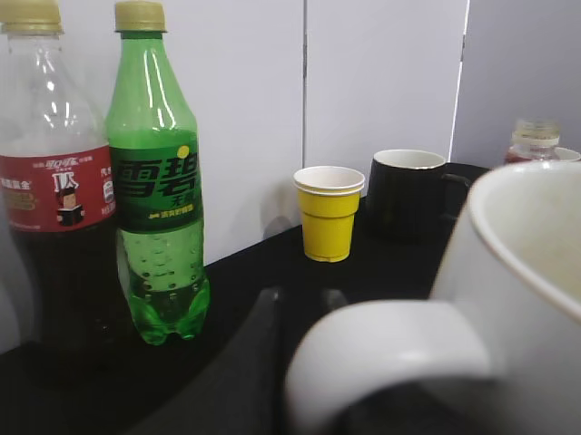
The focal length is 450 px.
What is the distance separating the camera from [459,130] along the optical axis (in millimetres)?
816

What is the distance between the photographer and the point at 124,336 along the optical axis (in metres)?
0.308

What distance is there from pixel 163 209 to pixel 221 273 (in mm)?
150

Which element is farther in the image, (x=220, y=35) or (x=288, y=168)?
(x=288, y=168)

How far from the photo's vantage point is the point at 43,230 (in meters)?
0.260

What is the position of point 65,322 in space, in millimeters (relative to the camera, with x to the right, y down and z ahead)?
(-142, 76, 284)

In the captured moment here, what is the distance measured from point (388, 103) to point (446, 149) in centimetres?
23.9

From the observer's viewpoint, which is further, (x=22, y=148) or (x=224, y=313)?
(x=224, y=313)

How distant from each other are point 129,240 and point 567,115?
674 mm

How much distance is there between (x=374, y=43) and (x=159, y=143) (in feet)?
1.279

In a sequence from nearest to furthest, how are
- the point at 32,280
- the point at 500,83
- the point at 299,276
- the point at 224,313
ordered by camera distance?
the point at 32,280 → the point at 224,313 → the point at 299,276 → the point at 500,83

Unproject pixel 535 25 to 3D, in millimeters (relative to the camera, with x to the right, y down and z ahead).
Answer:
(378, -274, 698)

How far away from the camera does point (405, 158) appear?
1.806 ft

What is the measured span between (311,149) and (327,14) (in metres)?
0.151

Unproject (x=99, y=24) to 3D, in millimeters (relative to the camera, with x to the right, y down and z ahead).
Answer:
(-135, -126, 318)

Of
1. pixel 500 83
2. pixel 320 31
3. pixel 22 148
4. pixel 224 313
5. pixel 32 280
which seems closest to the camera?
pixel 22 148

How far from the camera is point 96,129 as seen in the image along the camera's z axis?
271 millimetres

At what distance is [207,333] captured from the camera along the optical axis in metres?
0.346

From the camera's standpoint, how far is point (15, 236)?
26.8cm

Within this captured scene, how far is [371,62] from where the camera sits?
58.4cm

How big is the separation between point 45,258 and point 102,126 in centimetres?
8.6

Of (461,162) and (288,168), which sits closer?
(288,168)

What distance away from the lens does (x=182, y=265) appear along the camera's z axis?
32.4 cm
